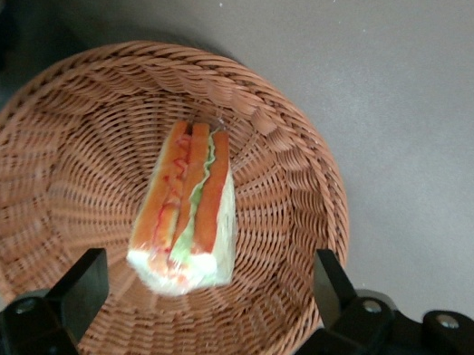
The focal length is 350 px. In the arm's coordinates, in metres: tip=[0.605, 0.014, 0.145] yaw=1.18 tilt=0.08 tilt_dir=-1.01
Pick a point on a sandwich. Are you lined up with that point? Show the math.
Sandwich: at (185, 207)
Where the gripper would land: (222, 212)
Gap right in the picture: about -0.020 m
Gap up in the picture: about 0.006 m
Picture right, in the arm's axes = (cos(yaw), sin(yaw)) = (cos(1.18), sin(1.18)) = (0.381, 0.925)
Picture up, in the arm's axes = (-sin(yaw), cos(yaw)) = (-0.925, 0.381)
Move = gap right * picture right + gap up * picture up = -0.020 * (0.381, 0.925) + 0.006 * (-0.925, 0.381) = (-0.013, -0.016) m
Target = tip + move = (0.605, 0.014) + (-0.013, -0.016) = (0.592, -0.002) m
Distance to move = sqrt((-0.013)^2 + (-0.016)^2) = 0.021 m
Lined up (within 0.02 m)? 0.021 >= 0.02, so no
